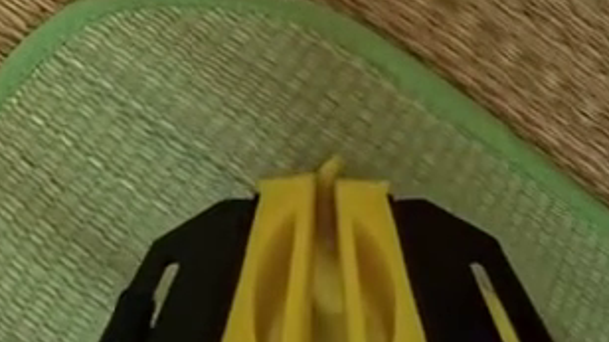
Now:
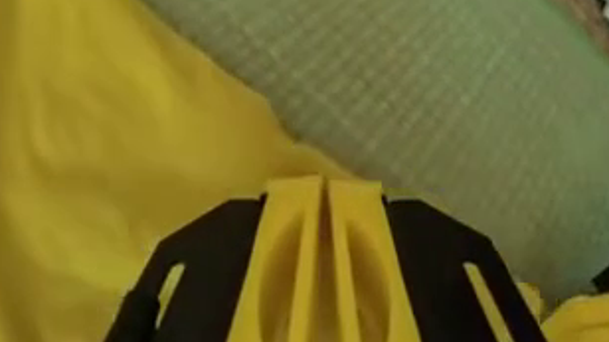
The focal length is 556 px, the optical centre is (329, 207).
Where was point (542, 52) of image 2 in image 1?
out of view
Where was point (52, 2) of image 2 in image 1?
out of view
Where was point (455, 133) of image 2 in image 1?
out of view
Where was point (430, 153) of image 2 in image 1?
out of view
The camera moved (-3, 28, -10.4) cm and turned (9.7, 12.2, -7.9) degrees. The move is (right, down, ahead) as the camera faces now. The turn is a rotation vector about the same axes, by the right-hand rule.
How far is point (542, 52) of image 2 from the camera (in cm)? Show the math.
In image 1: out of view, so can't triangulate
Depth by eye ≈ 36.0 cm
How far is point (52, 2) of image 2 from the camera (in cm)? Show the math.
In image 1: out of view, so can't triangulate
Depth by eye ≈ 21.4 cm
